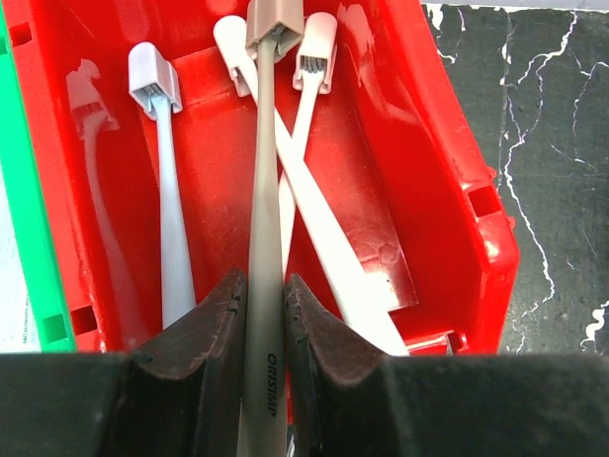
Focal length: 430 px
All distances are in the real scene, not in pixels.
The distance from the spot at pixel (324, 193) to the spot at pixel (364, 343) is 11.3 cm.
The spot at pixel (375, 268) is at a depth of 18.7 cm.
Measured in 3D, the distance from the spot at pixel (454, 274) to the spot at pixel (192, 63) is 15.1 cm.
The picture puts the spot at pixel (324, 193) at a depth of 19.2 cm.
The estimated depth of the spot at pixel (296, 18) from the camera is 16.0 cm.
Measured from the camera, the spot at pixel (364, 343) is 8.6 cm away.
